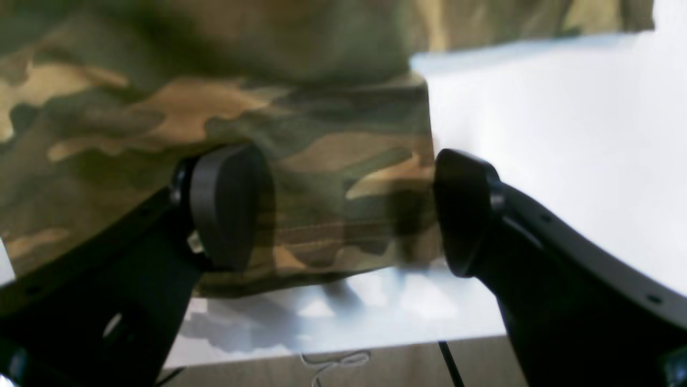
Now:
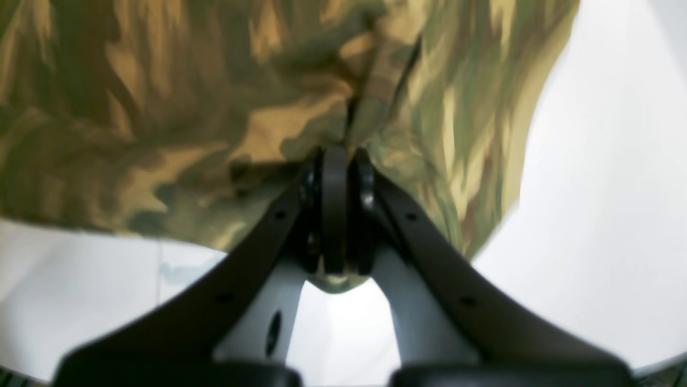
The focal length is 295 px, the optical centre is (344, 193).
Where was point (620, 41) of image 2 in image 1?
out of view
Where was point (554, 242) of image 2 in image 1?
out of view
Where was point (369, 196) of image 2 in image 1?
moved
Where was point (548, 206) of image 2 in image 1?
out of view
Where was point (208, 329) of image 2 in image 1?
on the gripper
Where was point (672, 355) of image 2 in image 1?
out of view
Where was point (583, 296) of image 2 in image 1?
out of view
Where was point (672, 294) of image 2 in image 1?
out of view
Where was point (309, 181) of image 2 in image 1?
on the gripper
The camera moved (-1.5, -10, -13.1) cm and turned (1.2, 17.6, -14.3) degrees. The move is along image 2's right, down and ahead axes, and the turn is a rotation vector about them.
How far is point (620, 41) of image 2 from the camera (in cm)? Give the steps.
Match in image 1: out of view, so can't triangulate
Depth ≈ 23.0 cm
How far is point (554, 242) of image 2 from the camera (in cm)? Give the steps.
Match in image 1: out of view, so can't triangulate
Depth ≈ 26.9 cm
